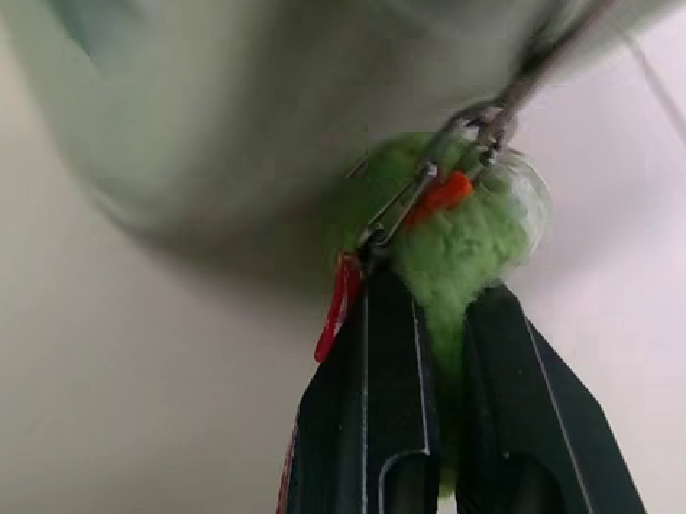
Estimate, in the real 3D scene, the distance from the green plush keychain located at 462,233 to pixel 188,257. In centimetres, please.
4.5 cm

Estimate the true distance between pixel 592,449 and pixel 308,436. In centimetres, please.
3.1 cm

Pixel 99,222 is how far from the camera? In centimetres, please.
9.1 cm

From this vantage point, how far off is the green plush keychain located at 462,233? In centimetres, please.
7.7 cm

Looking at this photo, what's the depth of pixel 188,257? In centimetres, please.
9.4 cm

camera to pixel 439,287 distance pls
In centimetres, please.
7.6 cm

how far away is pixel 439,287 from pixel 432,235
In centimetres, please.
0.7 cm

